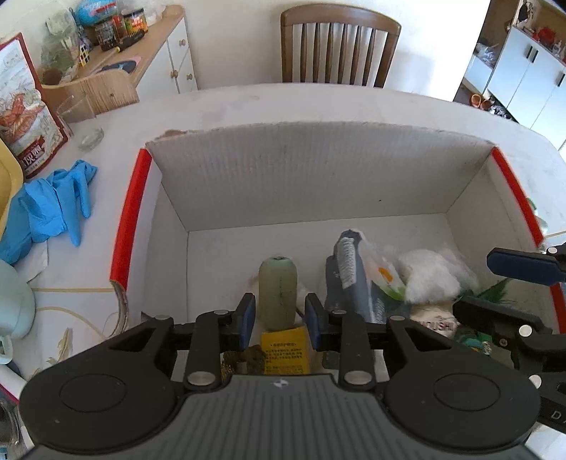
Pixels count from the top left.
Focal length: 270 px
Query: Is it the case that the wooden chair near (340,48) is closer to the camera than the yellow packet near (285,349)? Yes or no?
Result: No.
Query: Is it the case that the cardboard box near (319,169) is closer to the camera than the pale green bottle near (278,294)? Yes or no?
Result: No.
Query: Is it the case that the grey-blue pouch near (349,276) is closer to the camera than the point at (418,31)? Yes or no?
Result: Yes.
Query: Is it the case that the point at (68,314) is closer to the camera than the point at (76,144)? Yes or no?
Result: Yes.
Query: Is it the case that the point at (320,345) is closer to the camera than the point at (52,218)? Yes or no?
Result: Yes.
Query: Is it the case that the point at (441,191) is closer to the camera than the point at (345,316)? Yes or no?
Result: No.
